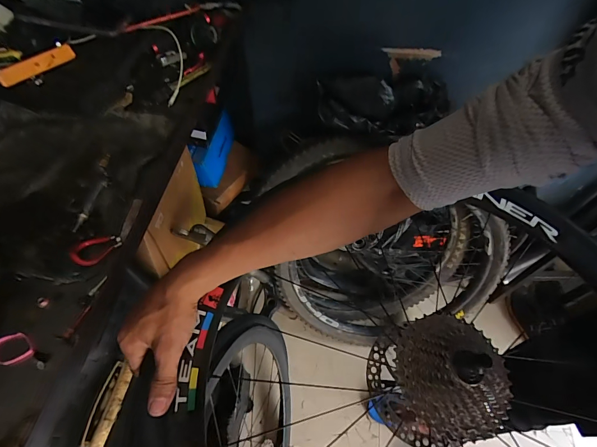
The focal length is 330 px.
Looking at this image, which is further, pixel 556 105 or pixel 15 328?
pixel 15 328

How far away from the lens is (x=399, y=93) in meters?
0.775

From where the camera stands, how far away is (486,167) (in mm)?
258

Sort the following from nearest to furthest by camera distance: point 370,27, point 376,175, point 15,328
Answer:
point 376,175, point 15,328, point 370,27

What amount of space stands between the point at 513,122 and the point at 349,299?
1037 millimetres

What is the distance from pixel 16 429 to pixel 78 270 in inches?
6.23

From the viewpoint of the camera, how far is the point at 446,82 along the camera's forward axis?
78.2 cm

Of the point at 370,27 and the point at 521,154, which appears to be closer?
the point at 521,154

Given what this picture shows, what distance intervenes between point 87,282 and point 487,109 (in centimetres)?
44.3

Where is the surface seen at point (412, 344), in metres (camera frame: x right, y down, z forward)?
(0.133, 0.140, 0.383)

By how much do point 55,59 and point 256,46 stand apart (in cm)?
43.5

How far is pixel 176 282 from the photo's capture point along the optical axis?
0.354 metres

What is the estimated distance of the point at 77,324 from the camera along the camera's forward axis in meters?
0.364

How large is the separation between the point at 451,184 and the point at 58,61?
1.986 ft

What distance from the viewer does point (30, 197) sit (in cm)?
46.1

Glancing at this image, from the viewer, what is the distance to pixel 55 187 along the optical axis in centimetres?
46.4

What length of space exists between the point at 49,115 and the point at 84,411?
0.430 metres

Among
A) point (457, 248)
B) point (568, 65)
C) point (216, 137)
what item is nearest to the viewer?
point (568, 65)

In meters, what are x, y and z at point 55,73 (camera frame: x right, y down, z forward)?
(-0.367, -0.228, 0.518)

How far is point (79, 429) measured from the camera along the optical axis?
0.401 meters

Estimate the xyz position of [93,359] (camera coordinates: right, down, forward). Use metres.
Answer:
(-0.246, 0.165, 0.411)

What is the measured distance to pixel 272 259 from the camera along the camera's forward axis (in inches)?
14.28

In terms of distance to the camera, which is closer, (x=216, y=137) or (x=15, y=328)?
(x=15, y=328)
